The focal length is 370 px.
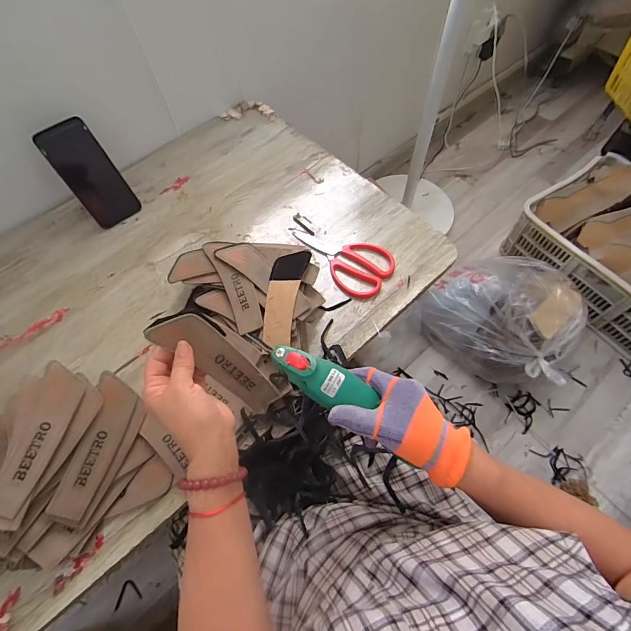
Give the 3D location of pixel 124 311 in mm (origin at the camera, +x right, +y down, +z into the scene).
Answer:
(-311, -7, 595)

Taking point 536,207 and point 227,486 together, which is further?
point 536,207

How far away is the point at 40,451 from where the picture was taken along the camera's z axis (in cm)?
41.5

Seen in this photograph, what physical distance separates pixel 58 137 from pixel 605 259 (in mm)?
1347

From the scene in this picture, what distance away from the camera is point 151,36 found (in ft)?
2.107

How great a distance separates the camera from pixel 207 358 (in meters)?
0.400

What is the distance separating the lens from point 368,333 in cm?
55.8

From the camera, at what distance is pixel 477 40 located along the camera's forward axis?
1.324 m

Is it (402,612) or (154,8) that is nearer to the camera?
(402,612)

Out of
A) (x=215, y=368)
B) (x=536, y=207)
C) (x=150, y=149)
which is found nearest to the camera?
(x=215, y=368)

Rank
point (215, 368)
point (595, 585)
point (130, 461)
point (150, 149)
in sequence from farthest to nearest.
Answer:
point (150, 149) → point (130, 461) → point (215, 368) → point (595, 585)

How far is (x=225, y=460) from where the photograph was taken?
1.136ft

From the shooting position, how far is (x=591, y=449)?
0.970 m

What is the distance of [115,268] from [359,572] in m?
0.585

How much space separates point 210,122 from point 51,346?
1.874 feet

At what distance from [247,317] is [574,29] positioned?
2.155m

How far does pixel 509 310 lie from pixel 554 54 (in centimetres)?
157.8

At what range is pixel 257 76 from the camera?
871 millimetres

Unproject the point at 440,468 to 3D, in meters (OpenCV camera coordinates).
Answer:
(0.117, 0.143, 0.342)

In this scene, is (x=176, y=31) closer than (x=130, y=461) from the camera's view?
No

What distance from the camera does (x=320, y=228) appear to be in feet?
2.173

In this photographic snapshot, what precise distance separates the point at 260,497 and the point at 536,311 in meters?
0.758

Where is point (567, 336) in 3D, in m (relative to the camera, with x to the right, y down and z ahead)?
(0.616, 0.051, 0.894)
